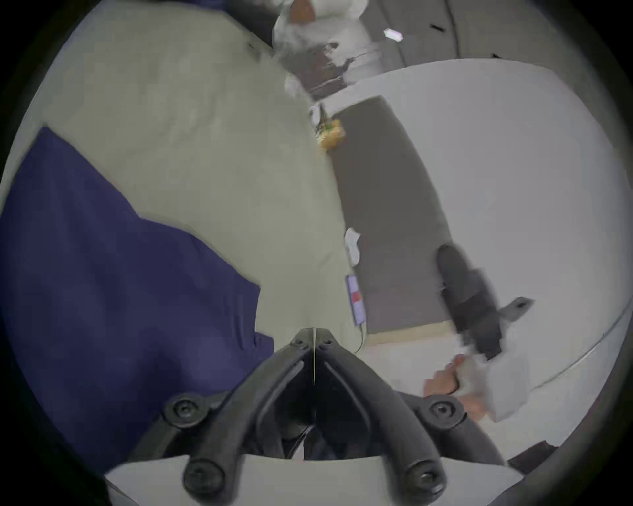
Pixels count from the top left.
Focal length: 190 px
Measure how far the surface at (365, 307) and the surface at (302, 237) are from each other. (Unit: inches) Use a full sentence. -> The vector from the surface at (365, 307) to the surface at (302, 237) has a length of 15.0 inches.
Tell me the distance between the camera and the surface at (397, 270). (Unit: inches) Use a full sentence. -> The estimated depth of the surface at (397, 270) from the camera is 23.9 inches.
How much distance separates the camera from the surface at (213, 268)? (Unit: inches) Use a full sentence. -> The surface at (213, 268) has a depth from the camera of 8.1 inches.
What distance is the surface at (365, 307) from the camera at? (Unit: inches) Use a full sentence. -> The estimated depth of the surface at (365, 307) from the camera is 25.3 inches.
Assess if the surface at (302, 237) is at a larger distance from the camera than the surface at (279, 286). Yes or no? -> Yes
